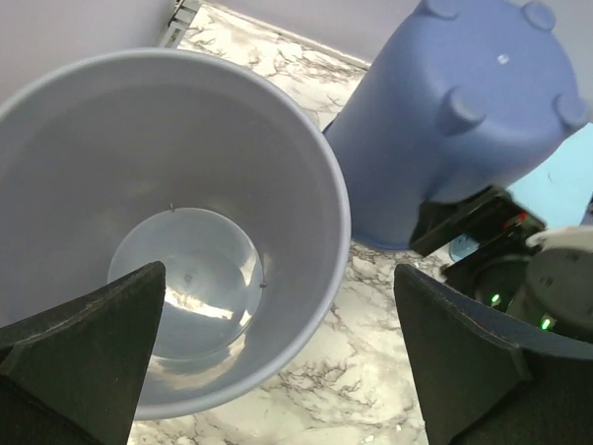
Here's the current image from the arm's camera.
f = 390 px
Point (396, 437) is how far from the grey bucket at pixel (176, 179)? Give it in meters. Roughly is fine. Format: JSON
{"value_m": 0.43}

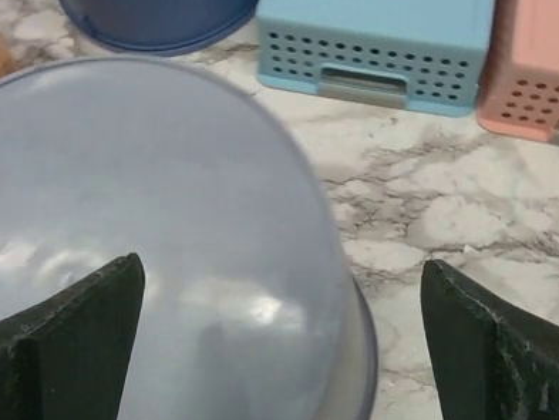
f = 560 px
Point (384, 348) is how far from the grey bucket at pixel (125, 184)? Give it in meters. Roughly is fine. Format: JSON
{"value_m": 0.29}

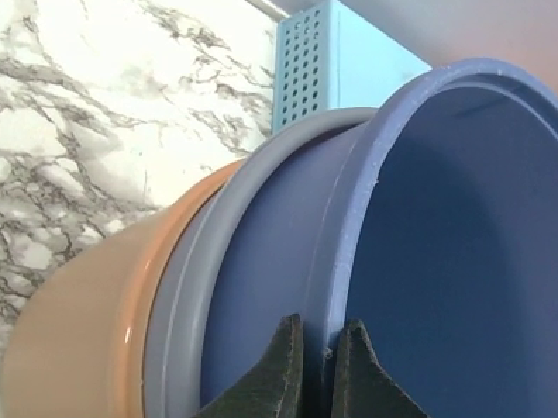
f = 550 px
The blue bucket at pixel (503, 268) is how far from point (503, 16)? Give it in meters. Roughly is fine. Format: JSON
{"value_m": 0.49}

